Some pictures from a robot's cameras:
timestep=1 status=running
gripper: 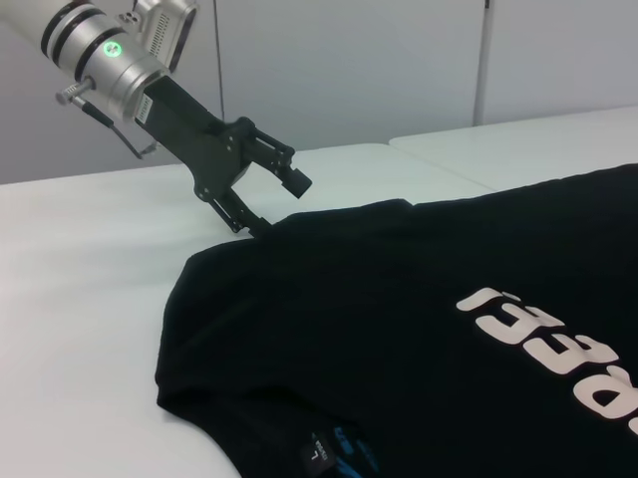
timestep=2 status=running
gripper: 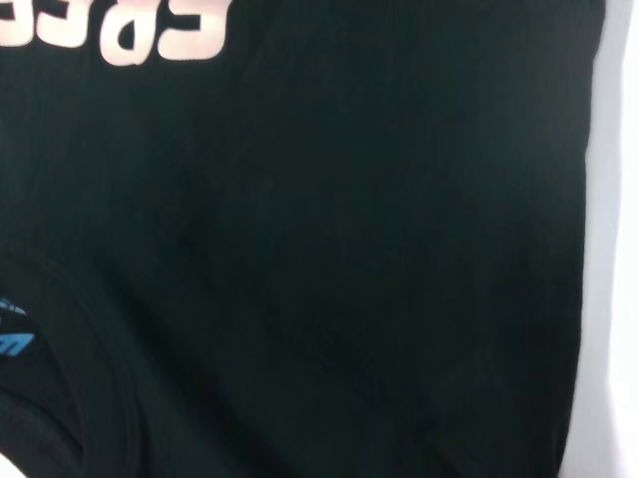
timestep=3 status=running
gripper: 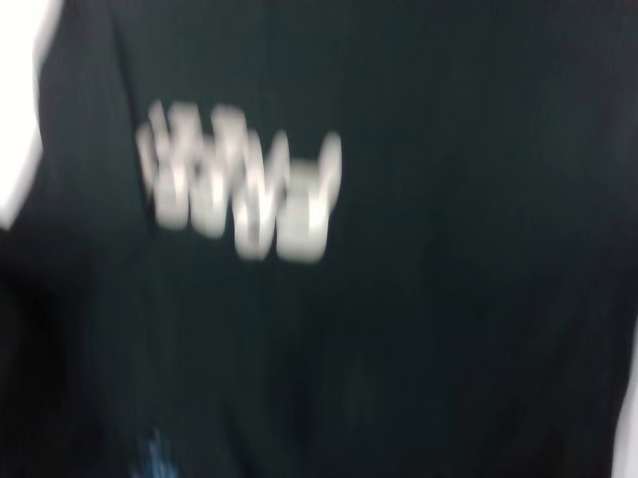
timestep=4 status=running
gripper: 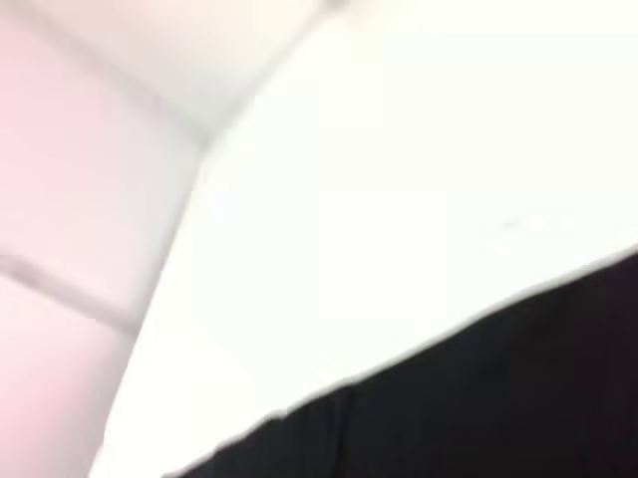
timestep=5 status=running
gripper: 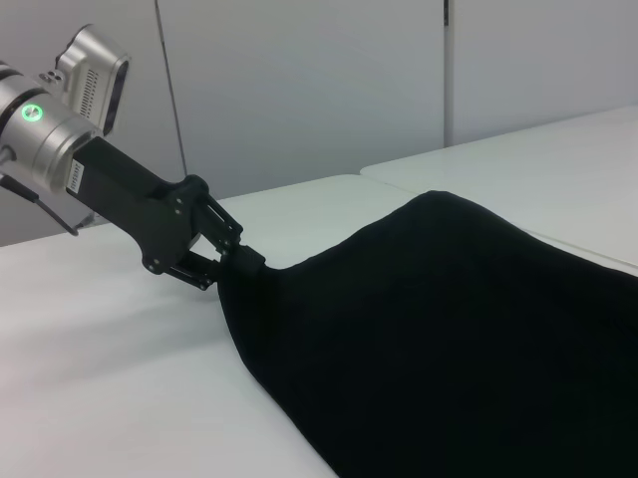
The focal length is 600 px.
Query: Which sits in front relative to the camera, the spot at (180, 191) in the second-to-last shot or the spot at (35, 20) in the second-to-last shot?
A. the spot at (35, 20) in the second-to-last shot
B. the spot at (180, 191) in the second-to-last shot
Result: A
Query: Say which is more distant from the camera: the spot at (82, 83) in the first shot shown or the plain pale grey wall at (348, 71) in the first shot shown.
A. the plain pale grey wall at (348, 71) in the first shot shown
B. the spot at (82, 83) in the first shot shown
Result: A
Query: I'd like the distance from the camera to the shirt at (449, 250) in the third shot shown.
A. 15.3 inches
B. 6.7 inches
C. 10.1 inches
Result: C
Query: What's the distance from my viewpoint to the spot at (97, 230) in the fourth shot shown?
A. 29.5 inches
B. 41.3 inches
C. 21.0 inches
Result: B
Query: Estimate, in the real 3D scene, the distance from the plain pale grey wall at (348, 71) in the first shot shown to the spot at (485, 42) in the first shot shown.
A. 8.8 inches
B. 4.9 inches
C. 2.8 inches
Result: A
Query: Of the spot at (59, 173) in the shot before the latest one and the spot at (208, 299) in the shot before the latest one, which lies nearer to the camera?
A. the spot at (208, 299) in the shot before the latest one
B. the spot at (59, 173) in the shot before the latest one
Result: A
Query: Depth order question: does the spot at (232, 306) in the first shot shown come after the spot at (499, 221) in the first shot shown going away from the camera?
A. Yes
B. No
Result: B
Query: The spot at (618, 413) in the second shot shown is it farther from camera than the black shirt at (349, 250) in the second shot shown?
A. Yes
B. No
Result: B
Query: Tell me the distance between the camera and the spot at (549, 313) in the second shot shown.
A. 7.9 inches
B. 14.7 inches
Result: A
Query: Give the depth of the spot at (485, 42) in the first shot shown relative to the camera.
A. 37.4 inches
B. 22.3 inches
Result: A
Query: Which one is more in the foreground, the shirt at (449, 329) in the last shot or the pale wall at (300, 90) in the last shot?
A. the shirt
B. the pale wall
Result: A
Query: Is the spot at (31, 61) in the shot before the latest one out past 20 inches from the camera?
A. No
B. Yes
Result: B
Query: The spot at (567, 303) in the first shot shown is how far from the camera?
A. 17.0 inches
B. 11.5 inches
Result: A
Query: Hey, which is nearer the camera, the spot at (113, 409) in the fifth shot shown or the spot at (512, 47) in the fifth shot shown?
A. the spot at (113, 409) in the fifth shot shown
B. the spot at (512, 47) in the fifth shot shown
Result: A
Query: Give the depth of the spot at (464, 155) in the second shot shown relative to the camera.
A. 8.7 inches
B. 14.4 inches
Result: A
